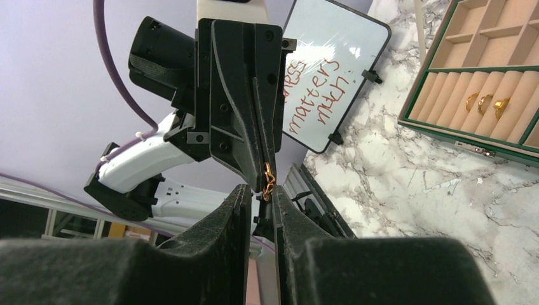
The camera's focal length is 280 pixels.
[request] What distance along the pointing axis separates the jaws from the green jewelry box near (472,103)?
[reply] Around 0.134 m forward.
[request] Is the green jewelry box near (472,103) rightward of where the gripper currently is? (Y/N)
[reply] Y
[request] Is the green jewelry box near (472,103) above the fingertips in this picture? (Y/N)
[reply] Y.
